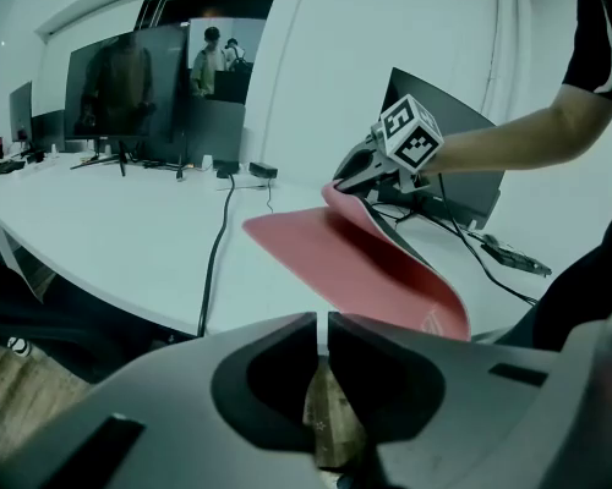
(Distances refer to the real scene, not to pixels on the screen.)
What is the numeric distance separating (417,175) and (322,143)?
50.6 cm

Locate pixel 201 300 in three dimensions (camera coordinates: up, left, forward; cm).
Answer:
(-6.3, 11.4, 18.8)

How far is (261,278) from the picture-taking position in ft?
0.781

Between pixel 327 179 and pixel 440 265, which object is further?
pixel 327 179

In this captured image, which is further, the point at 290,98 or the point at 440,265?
the point at 290,98

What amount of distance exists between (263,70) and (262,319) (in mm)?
796

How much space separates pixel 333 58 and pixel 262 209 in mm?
668

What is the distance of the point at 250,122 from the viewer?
1.996 ft

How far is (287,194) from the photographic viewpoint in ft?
1.834

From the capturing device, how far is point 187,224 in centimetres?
30.2

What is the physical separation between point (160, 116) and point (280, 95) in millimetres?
433

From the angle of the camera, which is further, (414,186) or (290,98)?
(290,98)

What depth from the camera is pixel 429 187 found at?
1.815 feet

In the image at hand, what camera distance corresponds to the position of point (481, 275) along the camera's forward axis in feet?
1.197

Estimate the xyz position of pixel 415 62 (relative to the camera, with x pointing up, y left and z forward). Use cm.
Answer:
(76.0, -45.8, 48.2)

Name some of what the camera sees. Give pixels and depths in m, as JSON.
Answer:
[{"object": "curled mat", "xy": [339, 250], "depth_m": 0.333}]

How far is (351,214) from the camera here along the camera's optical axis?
0.286 meters

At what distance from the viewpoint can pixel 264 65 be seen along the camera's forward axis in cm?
49.5
